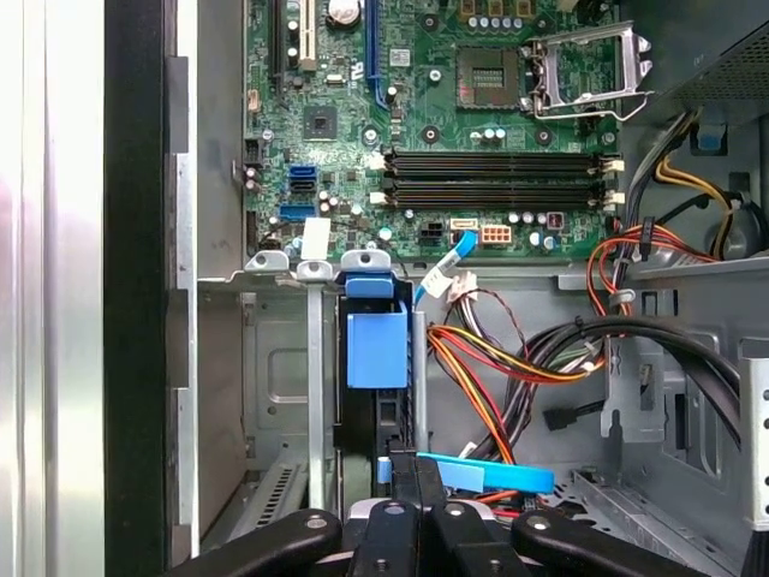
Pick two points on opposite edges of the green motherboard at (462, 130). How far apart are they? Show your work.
Real span ≈ 24.5 cm
Opposite edges: (245, 130), (615, 130)
Span in pixels = 615 − 245 = 370 px
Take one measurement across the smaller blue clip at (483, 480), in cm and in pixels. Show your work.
Real span ≈ 1.0 cm
Opposite edges: (482, 491), (486, 461)
Span in pixels = √((486 − 482)² + (491 − 461)²) = 30 px
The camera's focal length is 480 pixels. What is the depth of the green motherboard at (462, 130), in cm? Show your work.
Depth = focal length × real span ÷ span in pixels = 480 × 24.5 ÷ 370 = 31.8 cm
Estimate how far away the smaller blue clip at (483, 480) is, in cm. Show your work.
Depth = focal length × real span ÷ span in pixels = 480 × 1.0 ÷ 30 = 16.0 cm
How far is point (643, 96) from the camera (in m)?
0.294
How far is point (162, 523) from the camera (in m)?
0.148
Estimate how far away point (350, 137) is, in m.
0.309
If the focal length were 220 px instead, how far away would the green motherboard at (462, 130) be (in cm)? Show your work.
Depth = focal length × real span ÷ span in pixels = 220 × 24.5 ÷ 370 = 14.6 cm
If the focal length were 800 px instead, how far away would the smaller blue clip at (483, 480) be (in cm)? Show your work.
Depth = focal length × real span ÷ span in pixels = 800 × 1.0 ÷ 30 = 26.7 cm
